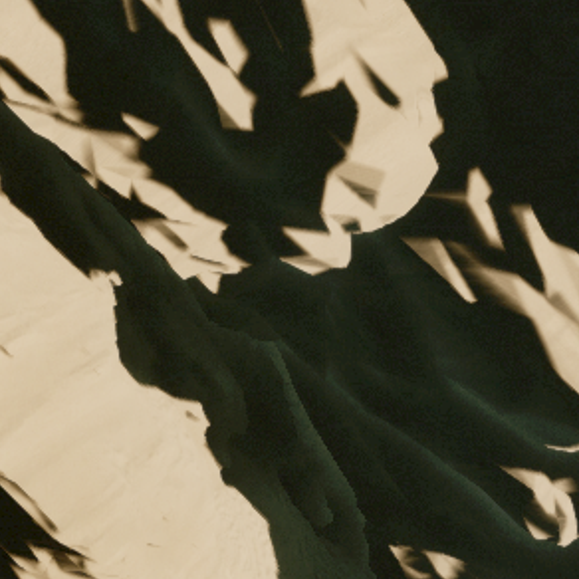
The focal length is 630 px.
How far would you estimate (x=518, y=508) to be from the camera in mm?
16943

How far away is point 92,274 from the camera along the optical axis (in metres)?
13.9

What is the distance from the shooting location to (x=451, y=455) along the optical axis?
717 inches

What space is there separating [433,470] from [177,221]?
12143 mm

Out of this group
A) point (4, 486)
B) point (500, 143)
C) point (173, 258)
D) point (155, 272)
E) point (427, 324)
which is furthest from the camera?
point (155, 272)

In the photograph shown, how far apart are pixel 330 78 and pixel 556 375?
7151 millimetres

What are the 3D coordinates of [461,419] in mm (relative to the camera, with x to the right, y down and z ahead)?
(4200, 3377, 17120)

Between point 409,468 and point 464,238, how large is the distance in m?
9.25

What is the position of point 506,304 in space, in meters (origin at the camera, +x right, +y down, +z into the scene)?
(4.16, 0.36, 13.73)

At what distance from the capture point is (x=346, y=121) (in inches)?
438

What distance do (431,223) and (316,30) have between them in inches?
218

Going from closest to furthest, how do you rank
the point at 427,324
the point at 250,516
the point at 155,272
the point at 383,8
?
the point at 383,8
the point at 427,324
the point at 155,272
the point at 250,516

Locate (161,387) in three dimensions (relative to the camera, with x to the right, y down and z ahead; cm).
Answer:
(-340, 261, 1623)

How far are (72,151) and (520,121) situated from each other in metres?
9.61

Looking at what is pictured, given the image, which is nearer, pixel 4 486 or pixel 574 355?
pixel 4 486

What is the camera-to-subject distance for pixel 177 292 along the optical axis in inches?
785

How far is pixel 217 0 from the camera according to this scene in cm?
1012

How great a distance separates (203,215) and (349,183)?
294 centimetres

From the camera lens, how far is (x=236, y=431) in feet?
67.4

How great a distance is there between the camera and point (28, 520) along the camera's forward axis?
1129 cm

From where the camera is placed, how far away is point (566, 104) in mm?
14998

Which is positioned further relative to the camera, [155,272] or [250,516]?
[250,516]

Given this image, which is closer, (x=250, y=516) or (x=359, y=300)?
(x=359, y=300)
